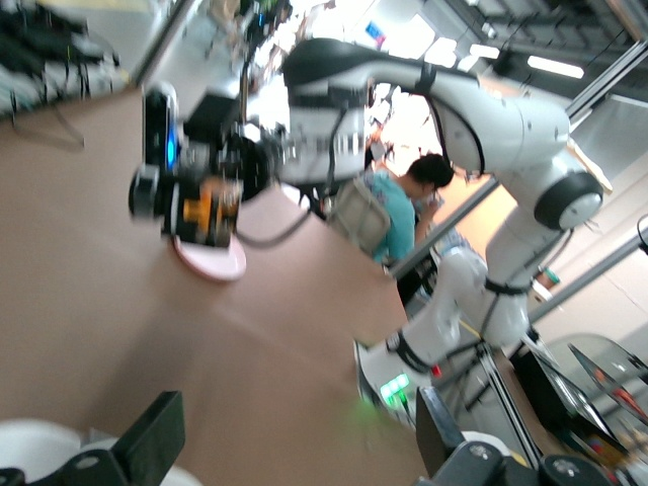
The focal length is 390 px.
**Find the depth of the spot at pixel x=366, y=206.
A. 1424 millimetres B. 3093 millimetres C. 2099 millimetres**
C.

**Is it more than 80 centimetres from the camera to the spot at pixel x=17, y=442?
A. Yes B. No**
B.

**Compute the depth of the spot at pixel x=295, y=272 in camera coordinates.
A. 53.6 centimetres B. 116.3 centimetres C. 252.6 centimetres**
B.

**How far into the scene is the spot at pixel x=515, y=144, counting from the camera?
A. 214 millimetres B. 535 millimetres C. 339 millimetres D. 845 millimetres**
B.

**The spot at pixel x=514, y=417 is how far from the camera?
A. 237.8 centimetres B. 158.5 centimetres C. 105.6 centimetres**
B.

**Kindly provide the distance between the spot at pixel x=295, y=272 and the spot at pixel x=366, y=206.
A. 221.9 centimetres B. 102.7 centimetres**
B.

